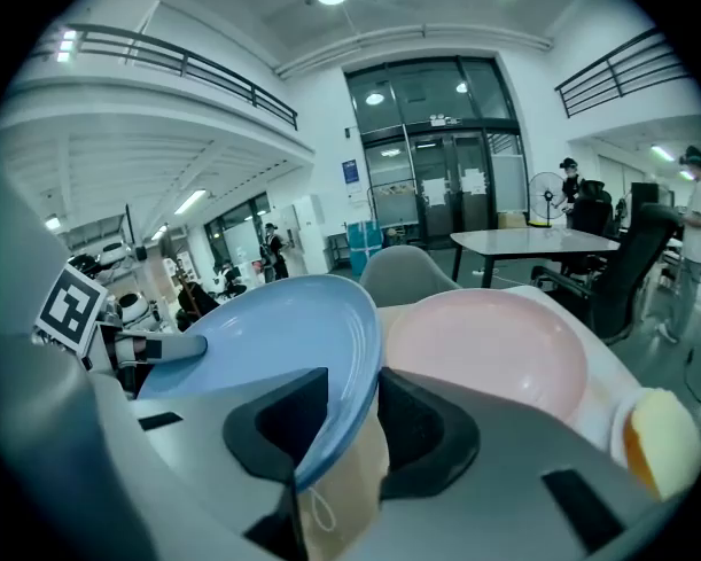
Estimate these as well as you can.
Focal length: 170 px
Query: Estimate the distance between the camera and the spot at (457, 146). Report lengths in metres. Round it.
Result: 2.6m
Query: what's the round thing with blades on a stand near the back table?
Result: it's a standing fan.
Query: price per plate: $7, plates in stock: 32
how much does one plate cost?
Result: one plate costs $7.
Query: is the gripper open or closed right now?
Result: the gripper is partly open, with a gap between its two black fingertips.
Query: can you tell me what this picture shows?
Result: it's a fisheye view from a gripper over a table with a blue plate and a pink plate, in a big white room with chairs, another table, a few people and glass doors in the back.
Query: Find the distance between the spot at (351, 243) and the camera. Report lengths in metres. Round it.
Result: 2.8m
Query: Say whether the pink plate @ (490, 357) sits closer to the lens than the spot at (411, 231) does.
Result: yes
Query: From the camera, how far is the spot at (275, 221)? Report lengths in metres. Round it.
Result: 3.4m
